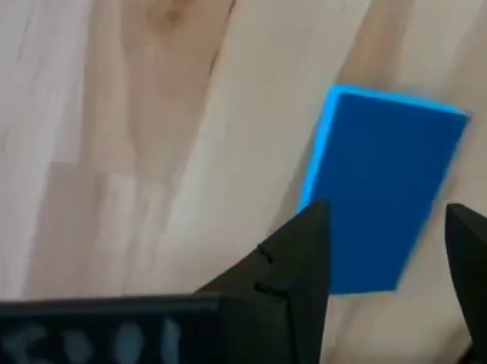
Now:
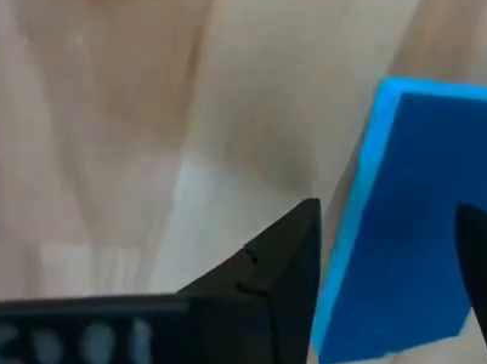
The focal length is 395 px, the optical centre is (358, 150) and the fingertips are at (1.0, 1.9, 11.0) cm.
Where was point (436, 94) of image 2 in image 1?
[363, 95]
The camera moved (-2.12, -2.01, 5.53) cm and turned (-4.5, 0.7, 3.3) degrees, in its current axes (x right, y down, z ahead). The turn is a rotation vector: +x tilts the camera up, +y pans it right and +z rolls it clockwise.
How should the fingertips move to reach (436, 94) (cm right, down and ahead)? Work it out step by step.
Same point in image 1: (363, 95)
Lens distortion: small
With the camera's turn undone = (363, 95) rotated by (4.5, -0.7, -3.3) degrees = (354, 63)
Disparity in x = 354 - 436 = -82 px
Pixels from centre = 354 - 358 = -4 px
Depth = (focal length × move right - pixels from centre × move ahead) / disparity = (395 × (-2.12) - (-4) × 5.53) / (-82) = (-837.4 - (-22.12)) / (-82) = -815.28 / (-82) = 9.9 cm
Right of the camera = (x - centre x) × depth / focal length = (436 - 358) × 9.9 / 395 = 2.0 cm
Down from the camera = (y - centre y) × depth / focal length = (94 - 150) × 9.9 / 395 = -1.4 cm
From the fingertips = (right, down, depth) - fingertips = (2.0, -1.4, 9.9) - (1.0, 1.9, 11.0) = (1.0, -3.3, -1.1) cm
Is that point where the fingertips would close? no
